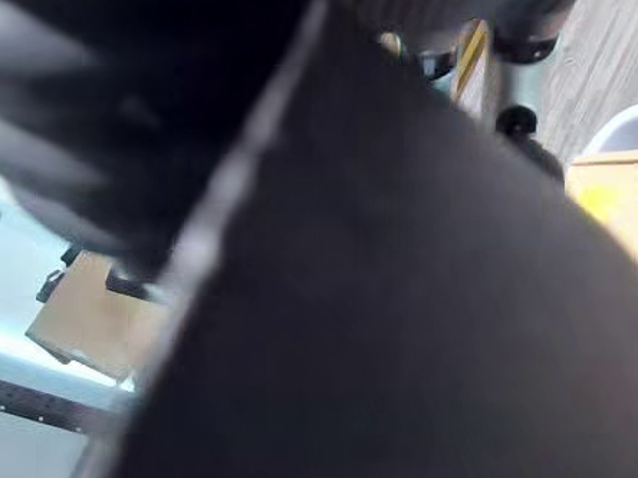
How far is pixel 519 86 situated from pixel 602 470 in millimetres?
98

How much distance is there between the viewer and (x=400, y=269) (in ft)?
0.214

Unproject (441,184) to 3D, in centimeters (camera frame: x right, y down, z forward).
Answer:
(2.0, -0.9, 7.5)

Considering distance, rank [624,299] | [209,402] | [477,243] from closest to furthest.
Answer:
[209,402] < [477,243] < [624,299]

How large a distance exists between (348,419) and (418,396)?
1.0 centimetres

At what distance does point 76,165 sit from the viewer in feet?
0.202

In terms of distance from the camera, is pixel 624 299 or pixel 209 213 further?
pixel 624 299

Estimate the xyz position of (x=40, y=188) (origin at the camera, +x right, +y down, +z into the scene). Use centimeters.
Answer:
(-4.0, -0.7, 6.7)

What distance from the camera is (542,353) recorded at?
0.074 metres

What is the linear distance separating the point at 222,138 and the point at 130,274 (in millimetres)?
33

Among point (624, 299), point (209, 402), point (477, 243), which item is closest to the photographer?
point (209, 402)

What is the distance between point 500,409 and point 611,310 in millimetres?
49

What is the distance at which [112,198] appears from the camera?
6.5 centimetres

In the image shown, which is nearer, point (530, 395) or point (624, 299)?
point (530, 395)

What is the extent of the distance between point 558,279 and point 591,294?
13 millimetres

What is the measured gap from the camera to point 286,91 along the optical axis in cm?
6.1

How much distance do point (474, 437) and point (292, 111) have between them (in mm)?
51

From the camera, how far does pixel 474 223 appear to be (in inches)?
3.00

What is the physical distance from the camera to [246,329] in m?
0.053

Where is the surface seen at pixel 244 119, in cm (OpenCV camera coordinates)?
(-1.0, -1.6, 6.2)

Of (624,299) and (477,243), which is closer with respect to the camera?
(477,243)

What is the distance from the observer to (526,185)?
92mm

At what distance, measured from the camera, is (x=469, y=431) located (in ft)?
0.201
